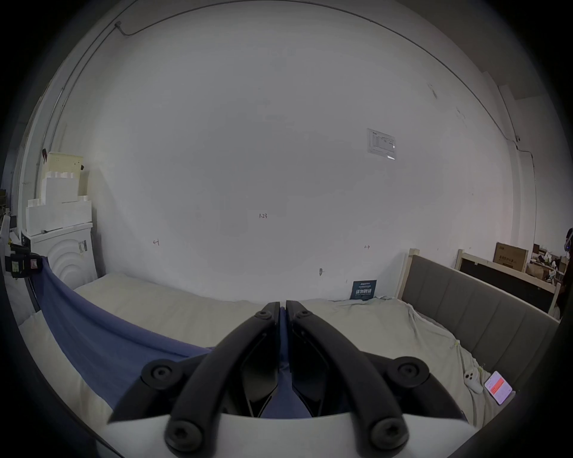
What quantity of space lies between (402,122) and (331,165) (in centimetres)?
69.9

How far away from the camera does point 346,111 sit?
80.5cm

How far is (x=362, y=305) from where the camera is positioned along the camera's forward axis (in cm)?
82.7

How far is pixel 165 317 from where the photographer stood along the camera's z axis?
0.56m

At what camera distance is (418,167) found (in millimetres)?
890

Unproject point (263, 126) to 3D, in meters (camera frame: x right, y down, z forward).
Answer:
(-0.120, -0.541, 0.777)

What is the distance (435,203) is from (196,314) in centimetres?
165.4

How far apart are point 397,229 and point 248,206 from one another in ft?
2.96

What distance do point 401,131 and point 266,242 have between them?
113.6 cm

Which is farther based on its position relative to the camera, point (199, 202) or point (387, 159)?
point (387, 159)

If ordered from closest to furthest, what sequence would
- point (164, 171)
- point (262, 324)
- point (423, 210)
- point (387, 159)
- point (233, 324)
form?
1. point (262, 324)
2. point (233, 324)
3. point (164, 171)
4. point (387, 159)
5. point (423, 210)

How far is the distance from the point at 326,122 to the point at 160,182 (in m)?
0.99

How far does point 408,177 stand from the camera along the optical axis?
892 millimetres

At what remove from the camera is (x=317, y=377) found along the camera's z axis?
0.202 feet

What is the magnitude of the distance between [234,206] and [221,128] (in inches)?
17.19

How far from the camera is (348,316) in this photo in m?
0.74

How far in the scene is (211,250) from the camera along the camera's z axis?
83.8 centimetres

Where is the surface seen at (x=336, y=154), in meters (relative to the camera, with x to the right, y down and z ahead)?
(0.267, -0.409, 0.835)

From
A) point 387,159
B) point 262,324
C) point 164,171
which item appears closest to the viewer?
point 262,324

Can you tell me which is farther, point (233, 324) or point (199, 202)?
point (199, 202)

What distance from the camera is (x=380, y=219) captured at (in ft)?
2.98

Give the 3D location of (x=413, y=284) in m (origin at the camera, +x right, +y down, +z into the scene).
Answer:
(0.757, 0.326, 0.800)
